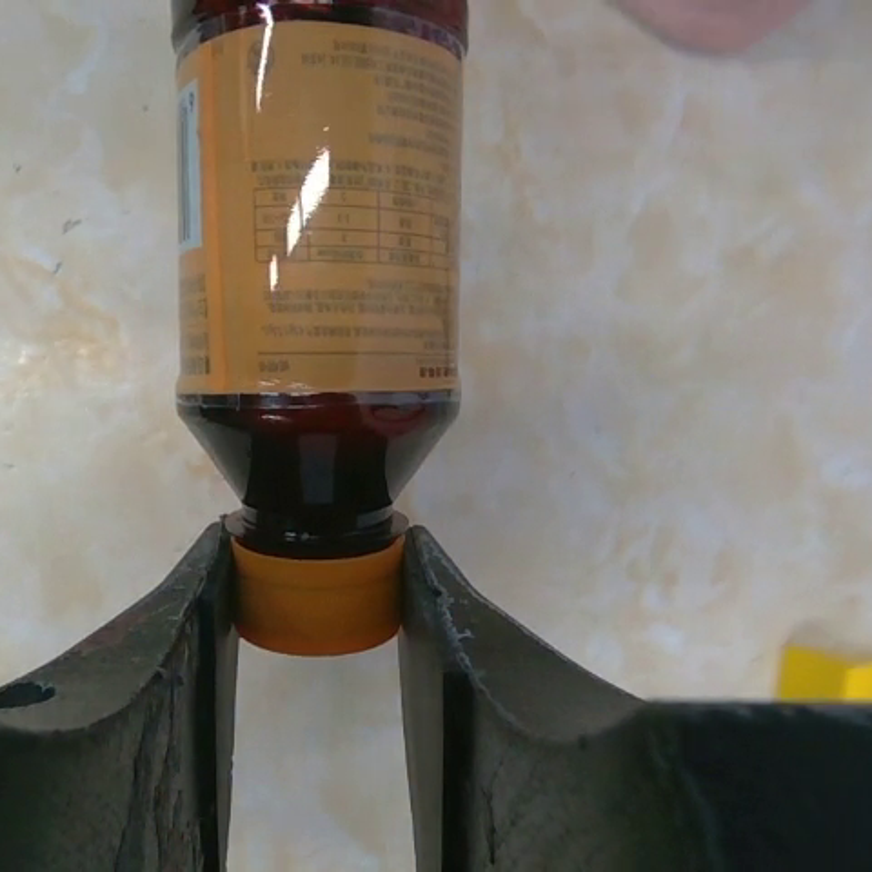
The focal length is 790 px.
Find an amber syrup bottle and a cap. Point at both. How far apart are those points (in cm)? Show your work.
Amber syrup bottle: pixel (320, 82), depth ≈ 10.2 cm
Cap: pixel (315, 604), depth ≈ 11.8 cm
Gap in the image plane ≈ 7.1 cm
Depth gap = 11.8 - 10.2 = 1.6 cm
Straight-line distance = √(gap in the image plane² + depth gap²) = √(7.1² + 1.6²) = 7.3 cm
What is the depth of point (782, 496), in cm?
24.9
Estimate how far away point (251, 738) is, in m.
0.21
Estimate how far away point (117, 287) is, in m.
0.20
